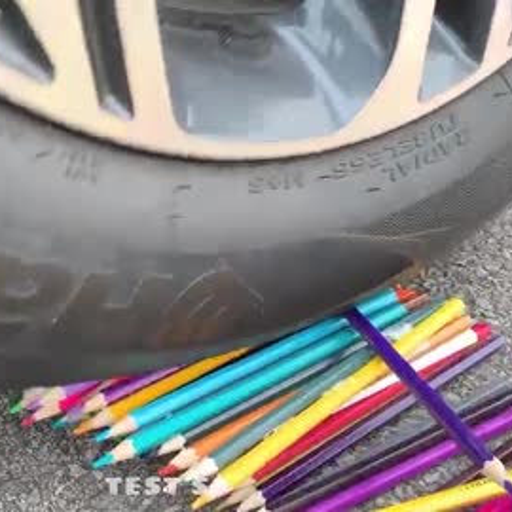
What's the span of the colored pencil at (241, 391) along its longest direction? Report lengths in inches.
6

